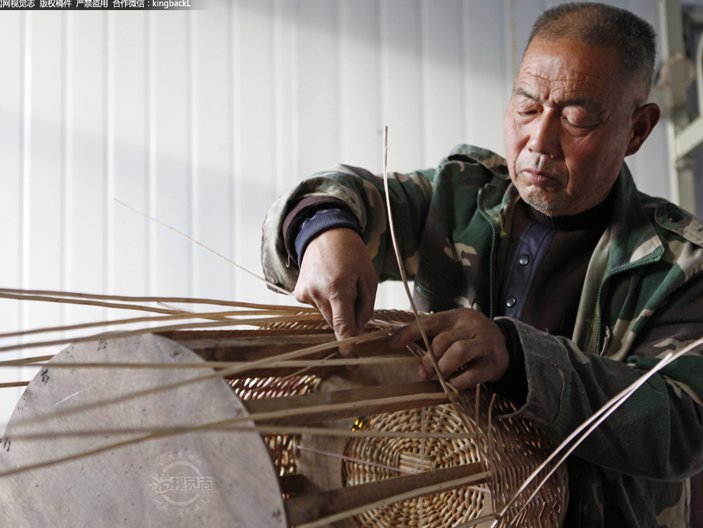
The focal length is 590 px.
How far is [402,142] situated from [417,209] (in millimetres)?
1317

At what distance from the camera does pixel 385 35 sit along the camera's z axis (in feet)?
7.53

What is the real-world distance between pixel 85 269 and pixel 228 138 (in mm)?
734

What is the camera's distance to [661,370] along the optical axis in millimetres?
706

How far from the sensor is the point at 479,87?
228 cm

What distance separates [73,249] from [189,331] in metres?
1.93

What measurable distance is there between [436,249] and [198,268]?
4.78ft

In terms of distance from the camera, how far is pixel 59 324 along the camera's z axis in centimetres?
220

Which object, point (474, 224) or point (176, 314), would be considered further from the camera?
point (474, 224)

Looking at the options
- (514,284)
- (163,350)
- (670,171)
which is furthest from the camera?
(670,171)

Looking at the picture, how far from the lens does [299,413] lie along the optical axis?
453 mm

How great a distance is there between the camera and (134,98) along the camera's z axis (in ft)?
7.50

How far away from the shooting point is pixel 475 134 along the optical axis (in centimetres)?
227

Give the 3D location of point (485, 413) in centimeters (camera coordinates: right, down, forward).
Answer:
(14, 15, 60)

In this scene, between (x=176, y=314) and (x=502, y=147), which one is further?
(x=502, y=147)

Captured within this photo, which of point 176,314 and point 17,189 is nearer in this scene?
point 176,314

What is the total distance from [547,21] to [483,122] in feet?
4.62

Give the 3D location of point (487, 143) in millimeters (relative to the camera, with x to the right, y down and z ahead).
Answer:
(523, -463, 2267)

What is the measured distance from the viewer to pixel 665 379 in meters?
0.69

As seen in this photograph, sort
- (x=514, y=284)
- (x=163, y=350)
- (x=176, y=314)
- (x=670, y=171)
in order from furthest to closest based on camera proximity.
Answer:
(x=670, y=171) > (x=514, y=284) > (x=176, y=314) > (x=163, y=350)

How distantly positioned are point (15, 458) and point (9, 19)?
2.34m

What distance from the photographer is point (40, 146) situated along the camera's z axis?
2.29m

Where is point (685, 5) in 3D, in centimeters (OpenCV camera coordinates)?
(129, -100, 227)
